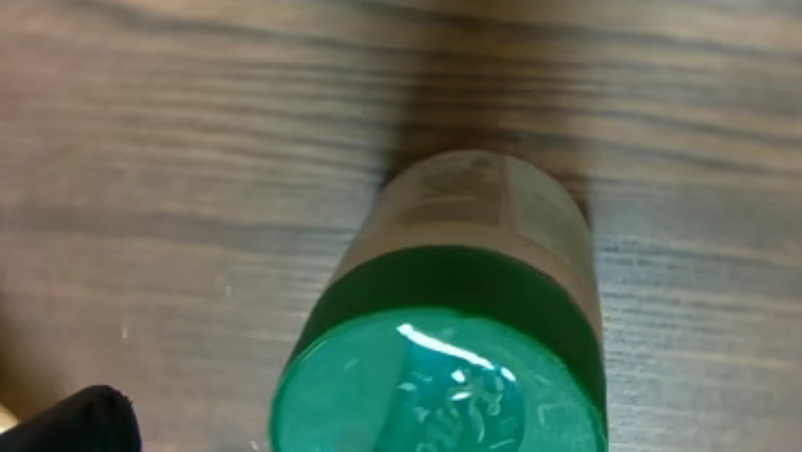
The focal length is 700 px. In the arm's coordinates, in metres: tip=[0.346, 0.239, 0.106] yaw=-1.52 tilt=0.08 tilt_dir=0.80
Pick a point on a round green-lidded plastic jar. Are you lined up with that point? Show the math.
Round green-lidded plastic jar: at (439, 414)
Where the gripper would land: (501, 309)
Offset right in the image: about -0.011 m
Offset up in the image: about -0.017 m
Image right, in the arm's axes = (cos(yaw), sin(yaw)) = (cos(-1.52), sin(-1.52)) = (0.051, -0.999)
Image up, in the arm's axes = (-sin(yaw), cos(yaw)) = (0.999, 0.051)
Move = offset right * image right + offset up * image up = -0.011 * (0.051, -0.999) + (-0.017) * (0.999, 0.051) = (-0.018, 0.010) m
Goal = tip + move = (0.346, 0.239) + (-0.018, 0.010) = (0.328, 0.249) m
Length of the move = sqrt((-0.018)^2 + 0.010^2) = 0.021 m
Lined up (within 0.02 m)? 0.021 >= 0.02, so no
